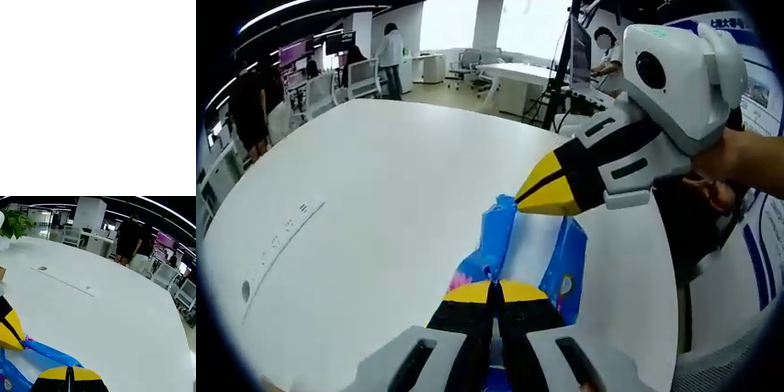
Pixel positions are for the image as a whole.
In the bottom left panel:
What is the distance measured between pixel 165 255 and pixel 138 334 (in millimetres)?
3178

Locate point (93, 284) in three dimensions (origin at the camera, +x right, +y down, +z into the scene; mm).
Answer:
(-15, -36, 479)

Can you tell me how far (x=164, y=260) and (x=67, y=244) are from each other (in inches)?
101.86

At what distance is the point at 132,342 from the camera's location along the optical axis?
28.7 cm

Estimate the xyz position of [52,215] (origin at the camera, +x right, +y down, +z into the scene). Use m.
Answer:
(-1.938, -4.021, 4.834)

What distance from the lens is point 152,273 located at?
7.373ft

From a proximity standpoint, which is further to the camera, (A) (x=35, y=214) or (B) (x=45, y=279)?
(A) (x=35, y=214)

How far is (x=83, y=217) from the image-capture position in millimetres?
4682

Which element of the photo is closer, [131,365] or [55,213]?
[131,365]

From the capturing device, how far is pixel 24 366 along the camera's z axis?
0.099 m

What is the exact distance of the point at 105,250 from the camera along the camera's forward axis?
10.463 feet

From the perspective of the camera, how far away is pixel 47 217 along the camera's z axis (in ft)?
15.894

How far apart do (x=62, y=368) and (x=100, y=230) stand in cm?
592.4

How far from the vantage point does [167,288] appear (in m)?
2.251

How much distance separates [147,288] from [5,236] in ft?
3.093

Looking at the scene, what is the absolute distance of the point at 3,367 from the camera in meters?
0.085

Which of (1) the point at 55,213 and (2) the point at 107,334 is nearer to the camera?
(2) the point at 107,334
